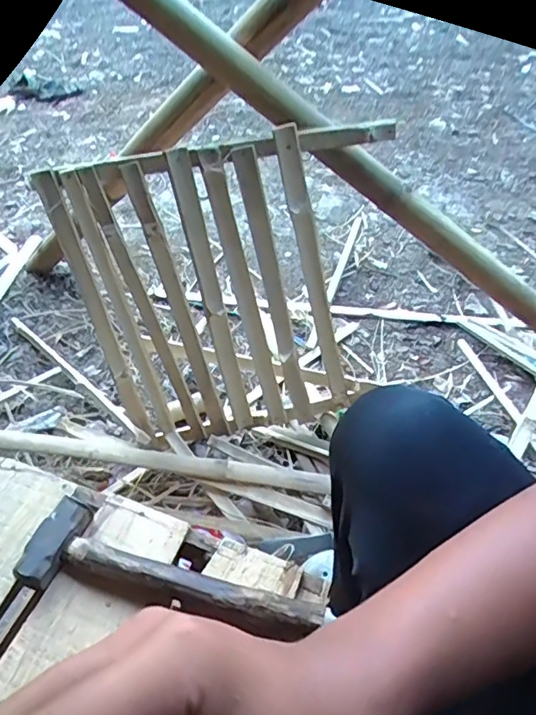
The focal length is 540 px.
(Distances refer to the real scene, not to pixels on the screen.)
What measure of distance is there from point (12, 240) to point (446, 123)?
1343 millimetres

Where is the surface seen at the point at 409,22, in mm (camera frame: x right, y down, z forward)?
(652, -1539, 2485)

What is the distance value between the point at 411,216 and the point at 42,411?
75.4 cm

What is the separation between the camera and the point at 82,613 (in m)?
0.48

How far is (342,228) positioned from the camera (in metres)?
1.41

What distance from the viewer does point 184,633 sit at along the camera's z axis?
17.1 cm

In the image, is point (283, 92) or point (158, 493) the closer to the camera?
point (283, 92)

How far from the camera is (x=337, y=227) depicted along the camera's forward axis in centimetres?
140.4

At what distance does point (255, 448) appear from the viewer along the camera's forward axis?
1.01 metres

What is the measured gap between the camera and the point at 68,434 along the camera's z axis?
3.120 ft

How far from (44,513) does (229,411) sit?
0.45 metres

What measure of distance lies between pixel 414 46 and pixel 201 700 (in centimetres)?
264.2

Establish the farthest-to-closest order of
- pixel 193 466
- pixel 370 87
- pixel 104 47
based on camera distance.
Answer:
pixel 104 47 > pixel 370 87 > pixel 193 466

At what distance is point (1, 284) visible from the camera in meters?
1.25

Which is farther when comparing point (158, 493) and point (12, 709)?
point (158, 493)

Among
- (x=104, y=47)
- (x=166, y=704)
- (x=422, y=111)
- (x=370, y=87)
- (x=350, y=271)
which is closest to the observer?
(x=166, y=704)

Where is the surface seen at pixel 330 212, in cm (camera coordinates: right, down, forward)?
(16.7, -38.6, 144.0)

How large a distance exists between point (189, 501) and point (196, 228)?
46.3 cm

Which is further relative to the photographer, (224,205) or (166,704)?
(224,205)

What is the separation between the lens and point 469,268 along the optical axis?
75.6cm

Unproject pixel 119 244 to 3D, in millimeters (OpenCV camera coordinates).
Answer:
(-210, -159, 763)

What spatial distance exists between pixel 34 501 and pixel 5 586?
83 mm

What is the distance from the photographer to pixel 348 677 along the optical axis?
202mm
